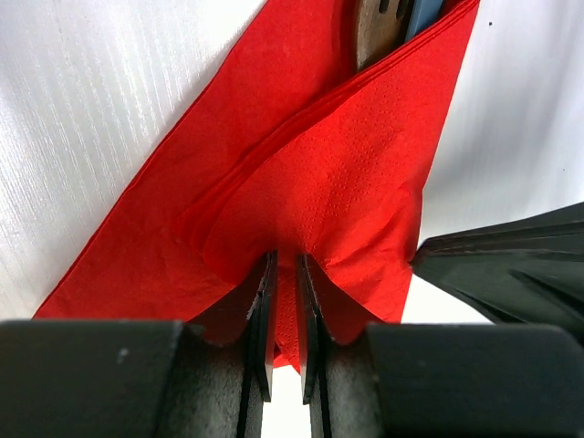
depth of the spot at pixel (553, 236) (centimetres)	13
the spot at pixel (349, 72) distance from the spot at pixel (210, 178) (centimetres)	6
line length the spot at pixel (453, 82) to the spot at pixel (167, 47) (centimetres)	10
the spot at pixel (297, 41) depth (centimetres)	12
